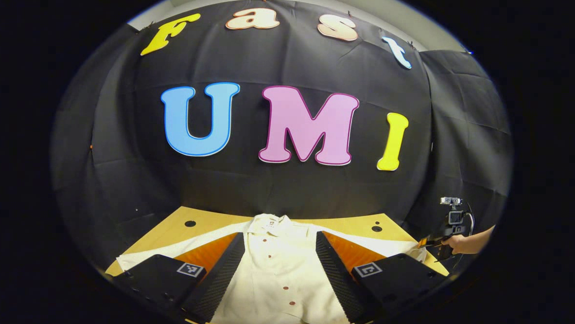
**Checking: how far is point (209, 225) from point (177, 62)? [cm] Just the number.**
79.8

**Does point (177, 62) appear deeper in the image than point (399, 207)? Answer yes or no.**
No.

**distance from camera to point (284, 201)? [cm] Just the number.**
63.8

